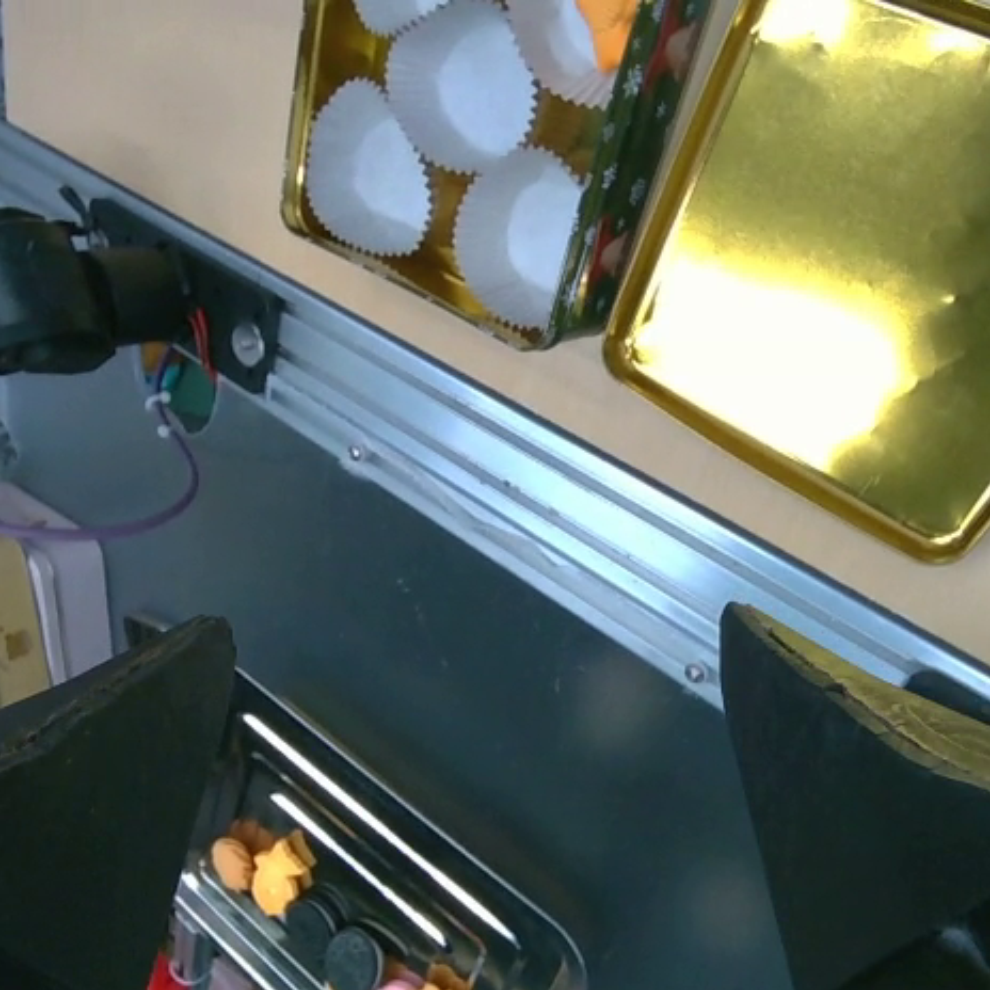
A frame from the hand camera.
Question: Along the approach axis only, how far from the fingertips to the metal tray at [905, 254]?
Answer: It's 193 mm.

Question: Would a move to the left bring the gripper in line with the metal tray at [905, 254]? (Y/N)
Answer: N

